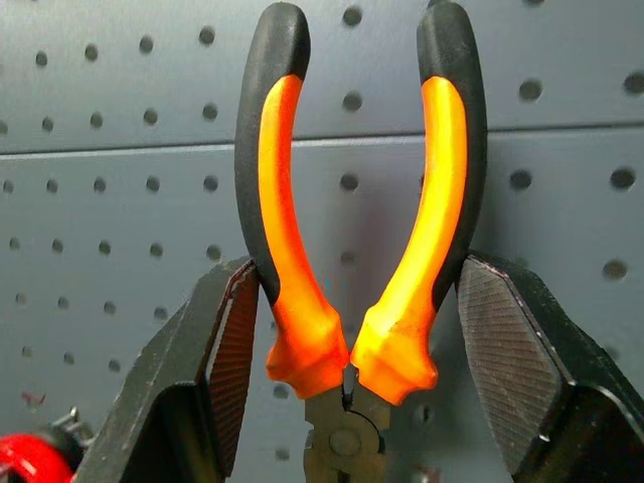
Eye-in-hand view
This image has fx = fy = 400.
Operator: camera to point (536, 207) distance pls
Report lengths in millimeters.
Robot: Approx. 126mm.
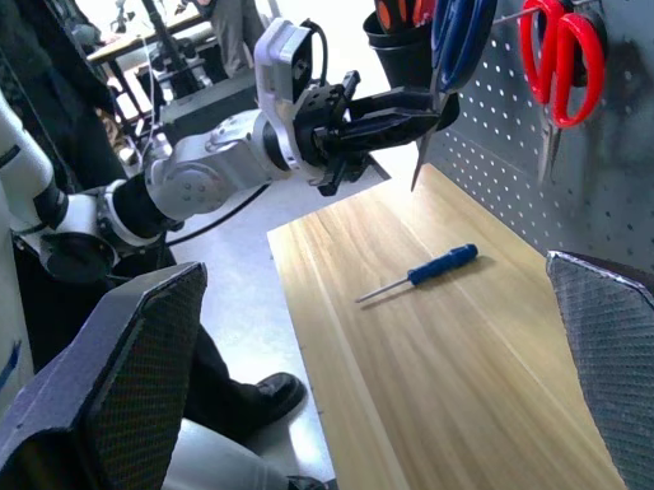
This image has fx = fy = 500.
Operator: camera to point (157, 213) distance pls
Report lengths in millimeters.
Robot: Approx. 463mm.
